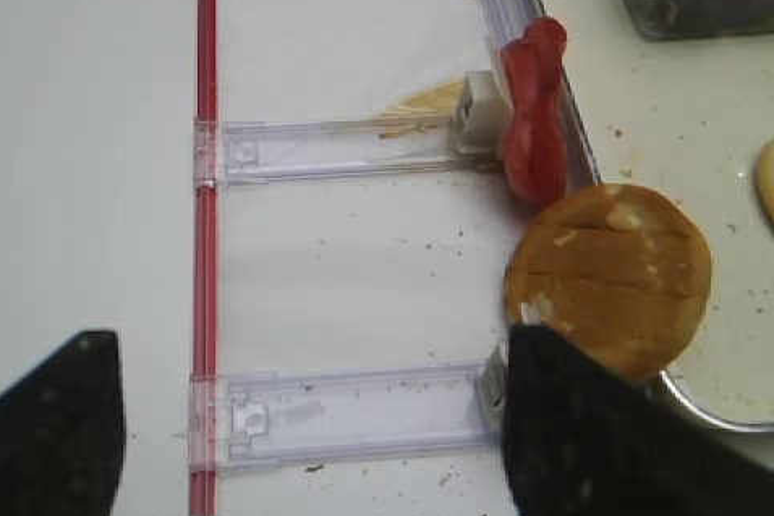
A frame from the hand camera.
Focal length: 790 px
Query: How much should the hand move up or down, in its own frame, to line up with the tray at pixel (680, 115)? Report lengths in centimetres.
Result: 4.1 down
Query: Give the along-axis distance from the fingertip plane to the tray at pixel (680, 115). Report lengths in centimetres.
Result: 29.8
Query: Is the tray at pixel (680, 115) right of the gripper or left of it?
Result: right
